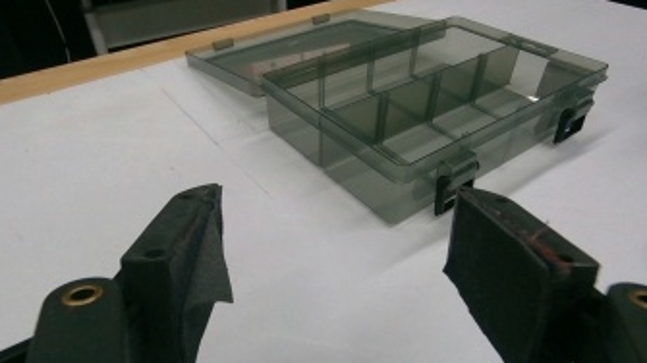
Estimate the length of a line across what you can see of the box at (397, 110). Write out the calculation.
True span ≈ 22.1 cm
Edges: (284, 139), (598, 61)
Apparent span = √((598 − 284)² + (139 − 61)²) = 324 px
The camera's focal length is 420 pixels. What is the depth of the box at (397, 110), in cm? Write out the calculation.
Depth = focal length × true span / apparent span = 420 × 22.1 / 324 = 28.6 cm
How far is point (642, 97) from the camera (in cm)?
33.3
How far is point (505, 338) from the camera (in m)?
0.08
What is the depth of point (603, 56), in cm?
39.4
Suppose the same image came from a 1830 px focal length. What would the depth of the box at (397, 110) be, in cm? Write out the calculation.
Depth = focal length × true span / apparent span = 1830 × 22.1 / 324 = 124.8 cm
